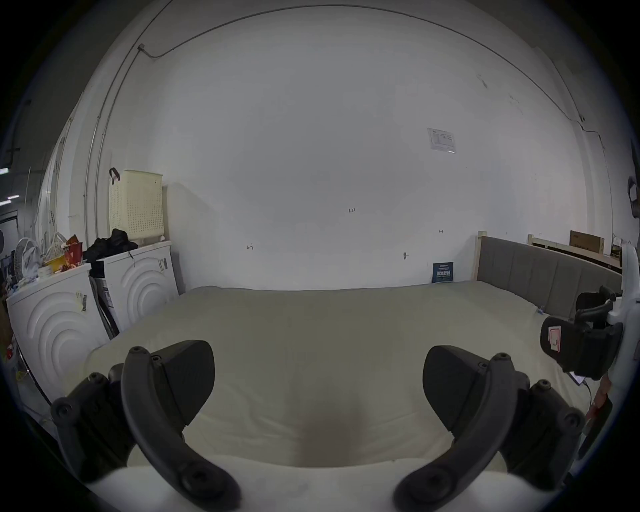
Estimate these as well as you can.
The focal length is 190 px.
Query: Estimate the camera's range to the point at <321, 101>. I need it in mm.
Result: It's 938 mm away.
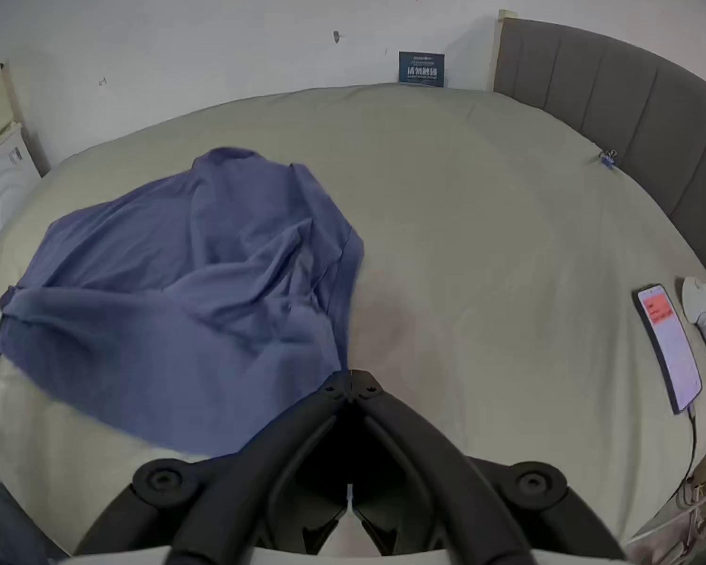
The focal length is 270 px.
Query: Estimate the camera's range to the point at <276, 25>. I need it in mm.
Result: It's 582 mm away.
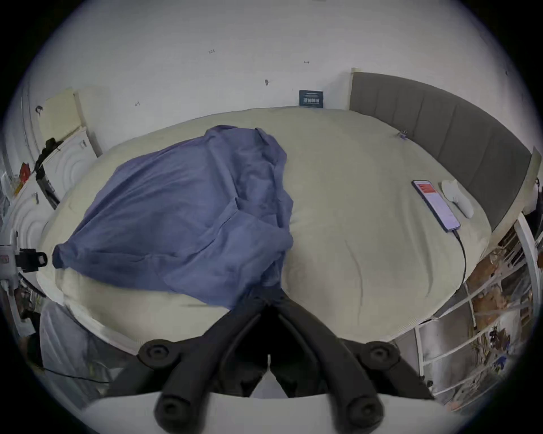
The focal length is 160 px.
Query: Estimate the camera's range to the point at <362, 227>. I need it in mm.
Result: It's 223 mm away.
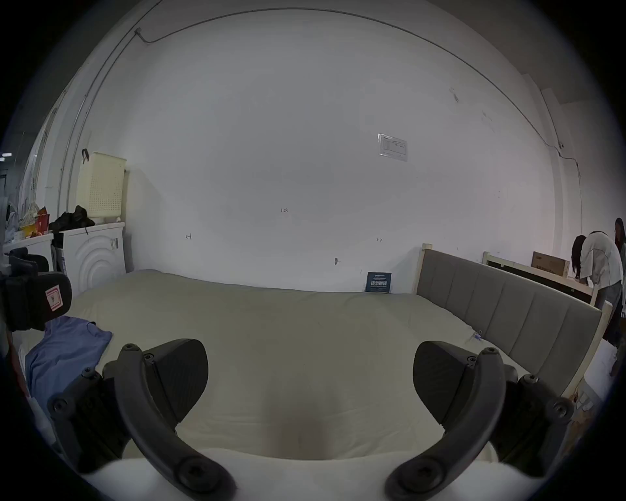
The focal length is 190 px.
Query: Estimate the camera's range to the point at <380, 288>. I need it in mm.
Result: It's 1195 mm away.
